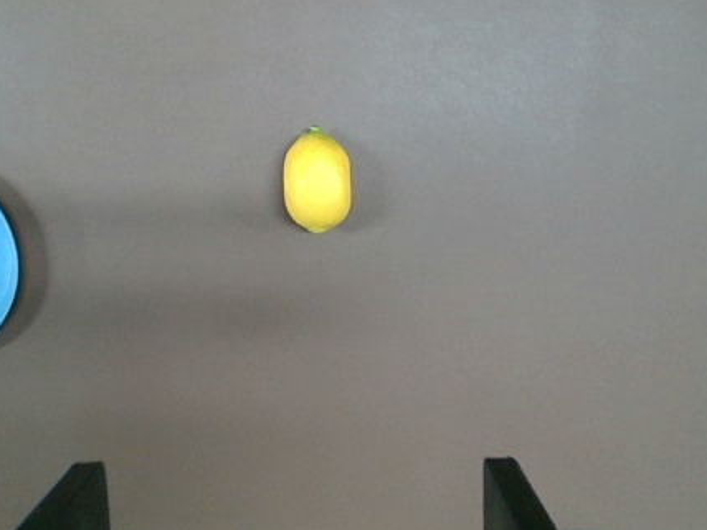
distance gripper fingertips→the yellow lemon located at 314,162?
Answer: Roughly 15.7 inches
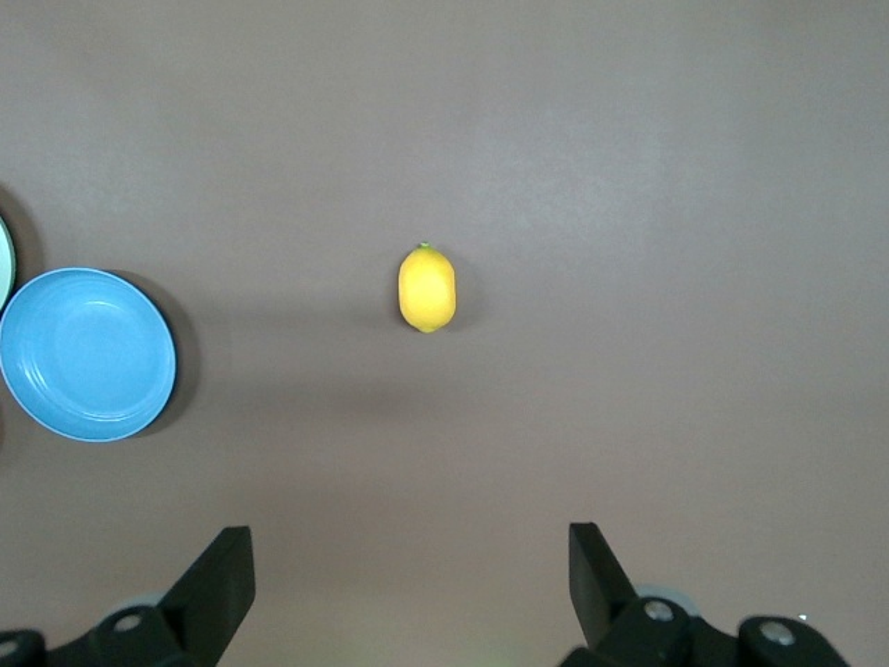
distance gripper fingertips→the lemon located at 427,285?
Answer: Roughly 15.5 inches
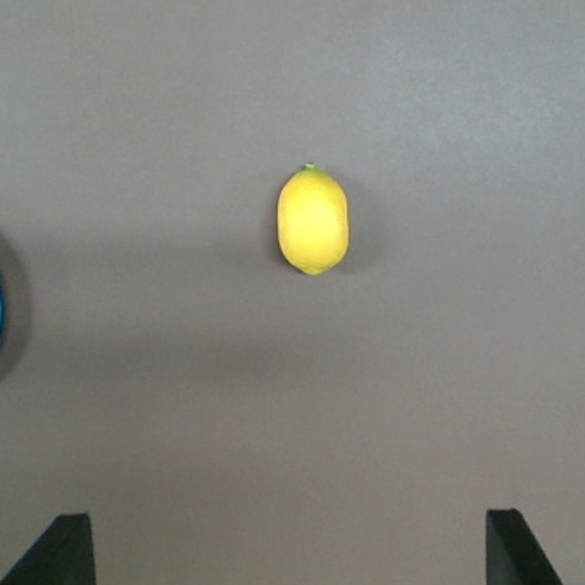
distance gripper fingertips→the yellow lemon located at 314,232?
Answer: Roughly 15.5 inches
